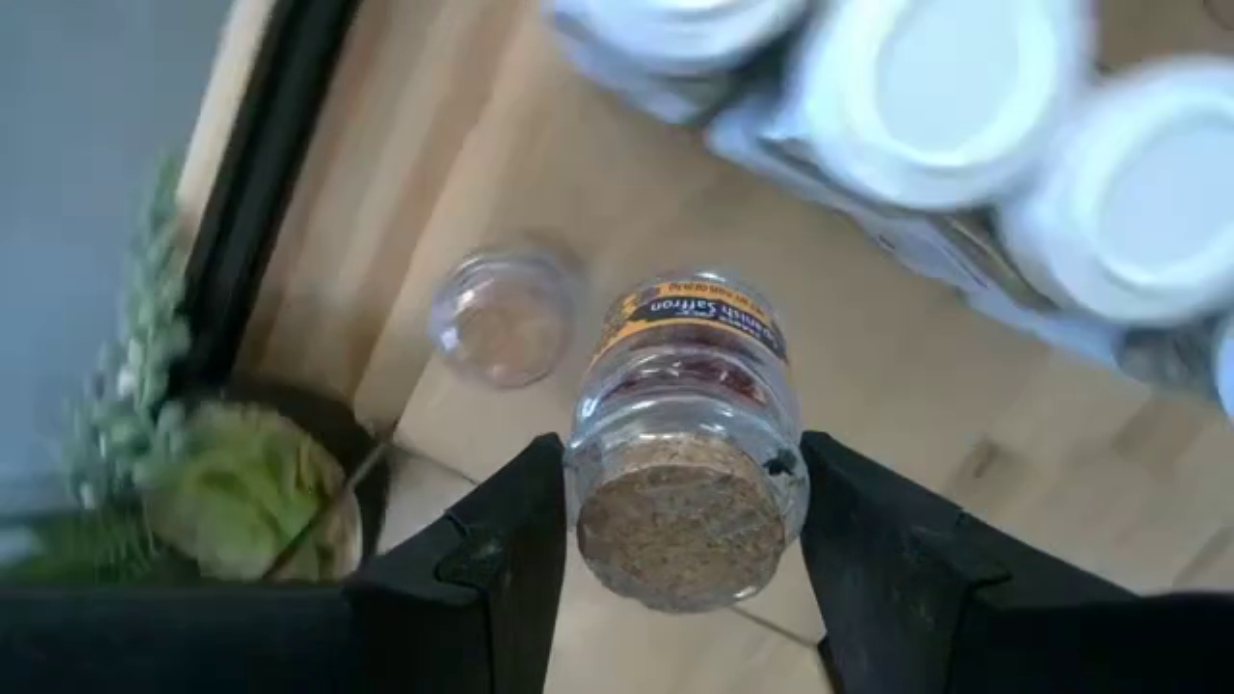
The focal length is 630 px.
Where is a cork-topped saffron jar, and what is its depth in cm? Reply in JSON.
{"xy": [679, 453], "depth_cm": 8.3}
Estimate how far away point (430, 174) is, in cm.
25.0
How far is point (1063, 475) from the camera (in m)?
0.29
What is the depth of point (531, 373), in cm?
16.8
